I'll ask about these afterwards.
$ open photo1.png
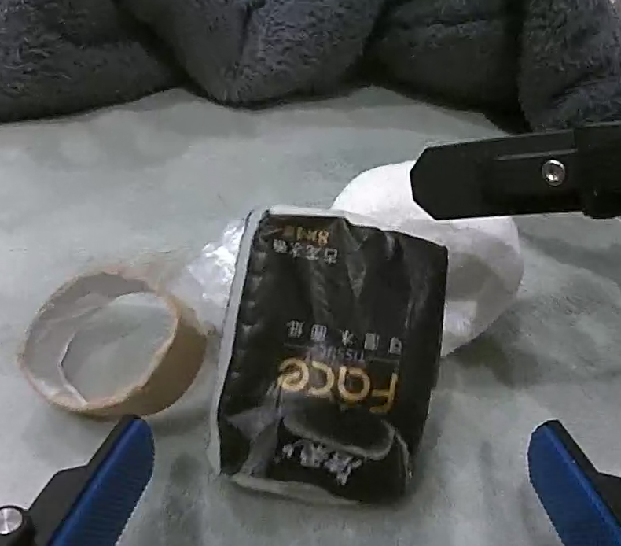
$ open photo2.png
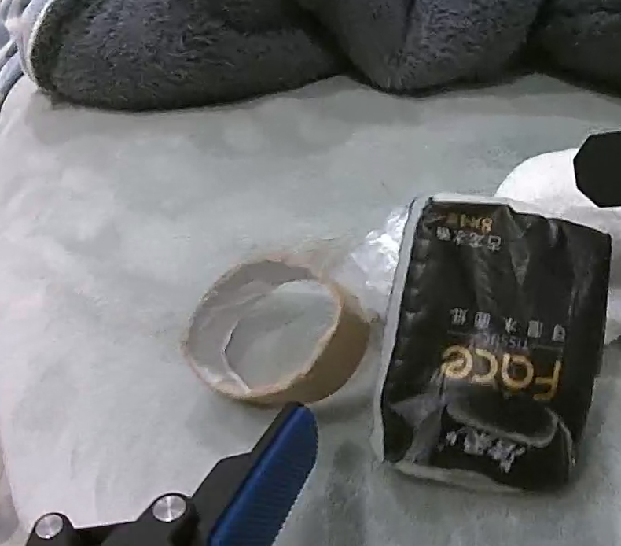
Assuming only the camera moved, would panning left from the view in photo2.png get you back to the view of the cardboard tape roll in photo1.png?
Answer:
no
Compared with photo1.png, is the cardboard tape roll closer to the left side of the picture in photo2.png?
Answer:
no
